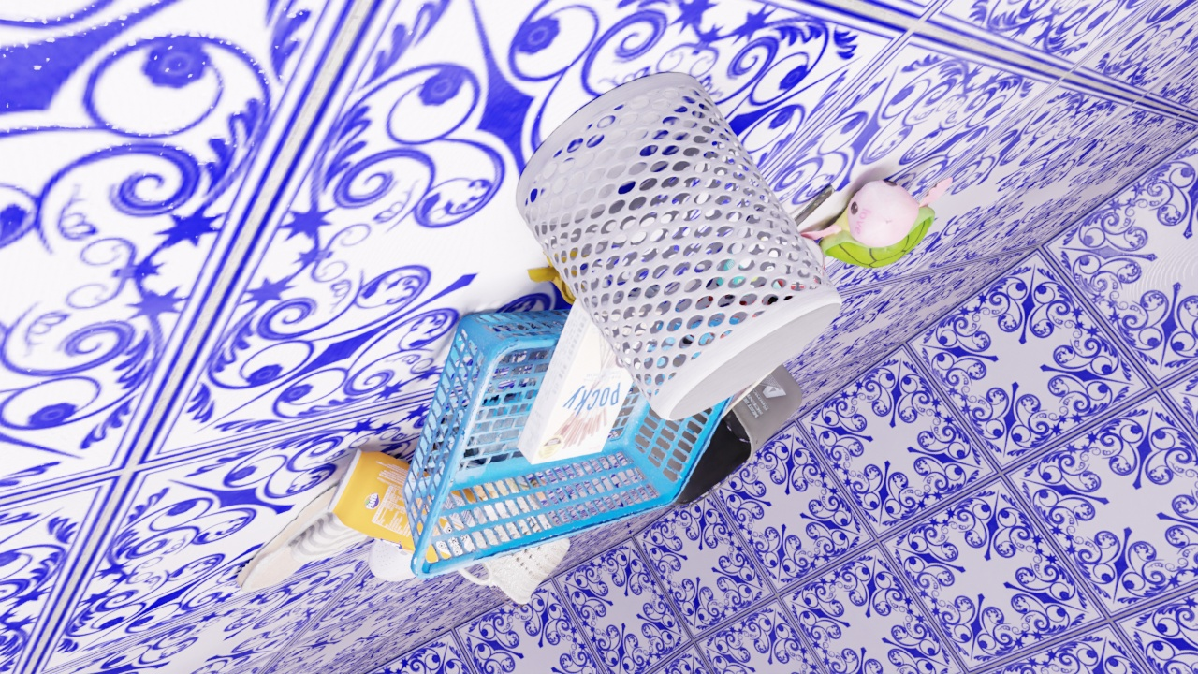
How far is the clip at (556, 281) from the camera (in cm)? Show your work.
Edge pixels: (548, 259), (575, 300)
Actual size across the line of sight: about 4.1 cm
Size in the image = sqrt((575 - 548)^2 + (300 - 259)^2) = 49 px
Focal length: about 860 px
Distance = focal length * actual size / size in the image = 860 * 4.1 / 49 = 72.0 cm
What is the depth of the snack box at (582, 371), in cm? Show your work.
Edge pixels: (589, 315), (530, 464)
Actual size across the line of sight: about 13.2 cm
Size in the image = sqrt((589 - 530)^2 + (464 - 315)^2) = 160 px
Distance = focal length * actual size / size in the image = 860 * 13.2 / 160 = 71.0 cm
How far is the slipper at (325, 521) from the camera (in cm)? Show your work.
Edge pixels: (238, 576), (411, 532)
Actual size across the line of sight: about 20.4 cm
Size in the image = sqrt((411 - 238)^2 + (576 - 532)^2) = 179 px
Distance = focal length * actual size / size in the image = 860 * 20.4 / 179 = 98.0 cm
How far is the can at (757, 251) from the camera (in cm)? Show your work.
Edge pixels: (708, 249), (807, 249)
Actual size across the line of sight: about 10.6 cm
Size in the image = 807 - 708 = 99 px
Distance = focal length * actual size / size in the image = 860 * 10.6 / 99 = 92.1 cm
